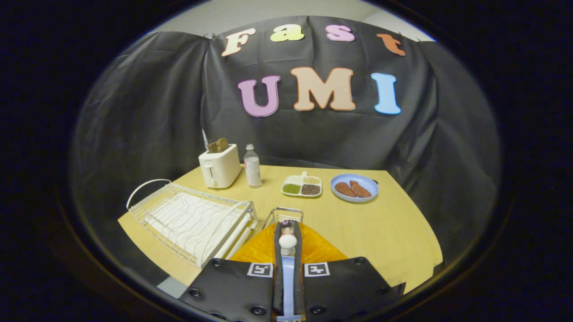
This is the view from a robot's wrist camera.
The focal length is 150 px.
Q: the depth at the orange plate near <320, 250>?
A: 8.4 cm.
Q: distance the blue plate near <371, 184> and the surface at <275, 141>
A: 63.3 cm.
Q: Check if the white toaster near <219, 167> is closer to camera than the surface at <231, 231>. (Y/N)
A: N.
